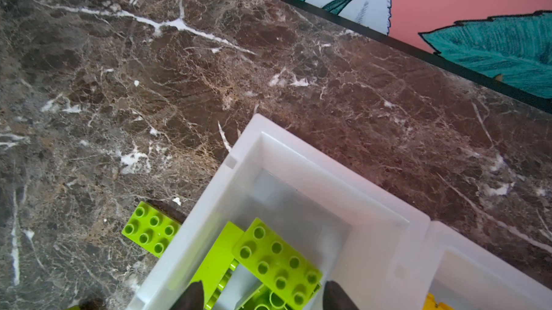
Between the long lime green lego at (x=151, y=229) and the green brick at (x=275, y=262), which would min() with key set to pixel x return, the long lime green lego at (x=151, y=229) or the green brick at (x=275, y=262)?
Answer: The long lime green lego.
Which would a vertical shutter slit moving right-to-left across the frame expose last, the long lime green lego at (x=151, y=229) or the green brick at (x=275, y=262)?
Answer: The long lime green lego.
